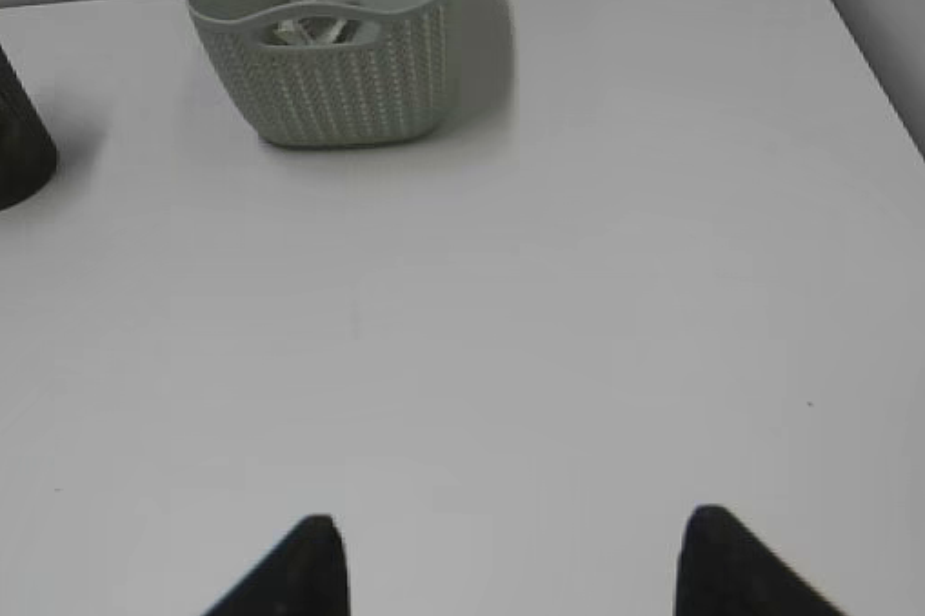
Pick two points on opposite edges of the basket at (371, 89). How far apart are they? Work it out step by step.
Physical span ≈ 12.7 cm
Edges: (215, 69), (449, 69)
Span in the image = 449 − 215 = 234 px
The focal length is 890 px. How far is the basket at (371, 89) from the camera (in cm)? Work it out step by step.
Depth = focal length × physical span / span in the image = 890 × 12.7 / 234 = 48.3 cm
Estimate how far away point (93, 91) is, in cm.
58.1
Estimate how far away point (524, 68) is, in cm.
57.5
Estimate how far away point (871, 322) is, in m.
0.433
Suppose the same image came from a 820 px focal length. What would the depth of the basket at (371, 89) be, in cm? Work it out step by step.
Depth = focal length × physical span / span in the image = 820 × 12.7 / 234 = 44.5 cm
